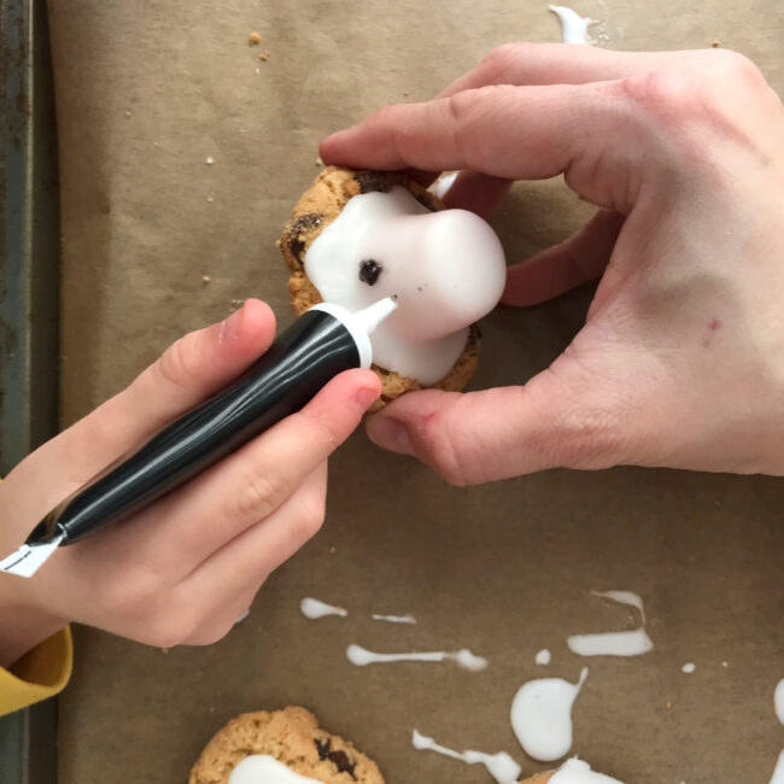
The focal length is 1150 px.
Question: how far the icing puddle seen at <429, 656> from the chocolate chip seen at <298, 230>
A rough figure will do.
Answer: It's about 123 millimeters.

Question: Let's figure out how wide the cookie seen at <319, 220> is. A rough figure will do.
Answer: Looks like 58 millimeters.

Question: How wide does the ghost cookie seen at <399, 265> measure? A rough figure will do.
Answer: roughly 57 millimeters

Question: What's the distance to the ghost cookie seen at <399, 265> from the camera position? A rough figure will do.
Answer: That's 266 millimeters.

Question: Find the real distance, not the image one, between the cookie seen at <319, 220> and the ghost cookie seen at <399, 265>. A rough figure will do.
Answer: 24 millimeters

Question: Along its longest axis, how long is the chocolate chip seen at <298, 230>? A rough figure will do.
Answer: 11 millimeters, roughly.

